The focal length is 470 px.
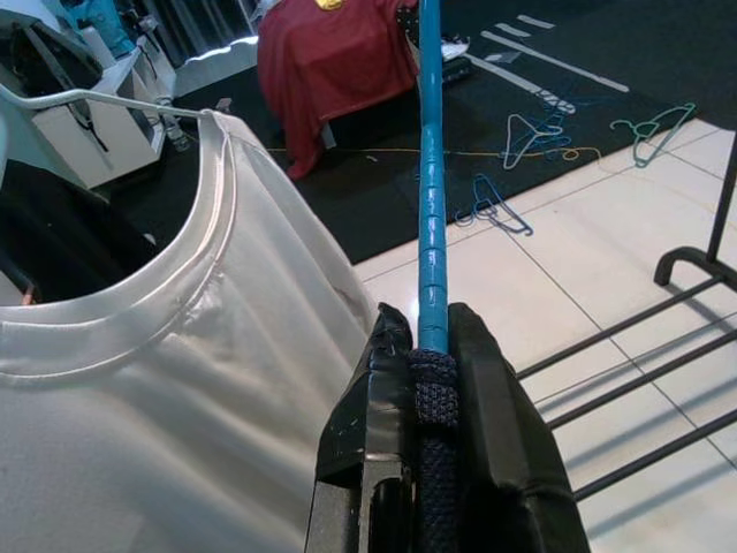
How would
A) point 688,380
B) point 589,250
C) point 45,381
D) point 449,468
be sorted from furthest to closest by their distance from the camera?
point 589,250, point 688,380, point 45,381, point 449,468

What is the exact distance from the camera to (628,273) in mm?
1023

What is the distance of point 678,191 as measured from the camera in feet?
3.78

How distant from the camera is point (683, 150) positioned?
124.8 cm

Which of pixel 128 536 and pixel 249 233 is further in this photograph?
pixel 249 233

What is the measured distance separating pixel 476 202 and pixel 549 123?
410mm

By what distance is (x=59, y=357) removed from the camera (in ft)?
0.62

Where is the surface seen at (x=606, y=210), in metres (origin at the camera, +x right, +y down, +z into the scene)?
(0.587, -0.169, 1.171)

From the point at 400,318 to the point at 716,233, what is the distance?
3.098 feet

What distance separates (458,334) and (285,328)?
0.749 feet

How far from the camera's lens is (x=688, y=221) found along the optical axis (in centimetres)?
108.2

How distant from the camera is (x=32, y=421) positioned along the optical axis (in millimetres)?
178

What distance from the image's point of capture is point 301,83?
150.2 cm

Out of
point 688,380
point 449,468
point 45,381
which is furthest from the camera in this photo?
point 688,380

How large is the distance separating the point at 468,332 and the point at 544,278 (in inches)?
41.77

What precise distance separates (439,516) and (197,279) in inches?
8.28

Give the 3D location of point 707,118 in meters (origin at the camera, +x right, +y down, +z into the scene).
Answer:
(0.940, -0.449, 1.309)

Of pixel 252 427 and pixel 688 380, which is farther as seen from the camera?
pixel 688 380

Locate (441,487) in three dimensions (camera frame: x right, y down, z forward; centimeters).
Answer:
(1.0, 3.1, 6.8)

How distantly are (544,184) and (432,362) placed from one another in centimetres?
133.1

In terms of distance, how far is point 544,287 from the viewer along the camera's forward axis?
105.9 centimetres

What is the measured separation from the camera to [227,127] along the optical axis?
316 millimetres

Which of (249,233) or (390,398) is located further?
(249,233)
